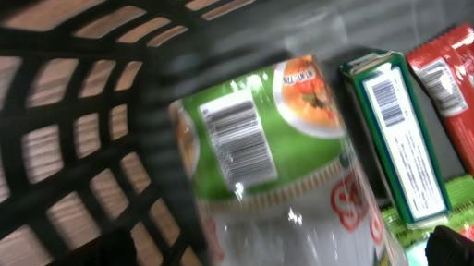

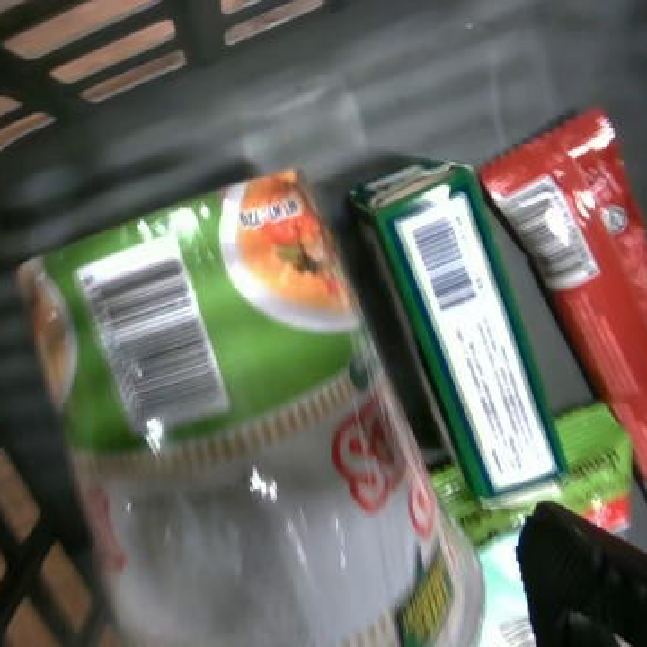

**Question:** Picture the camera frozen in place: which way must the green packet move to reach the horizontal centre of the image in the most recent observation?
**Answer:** left

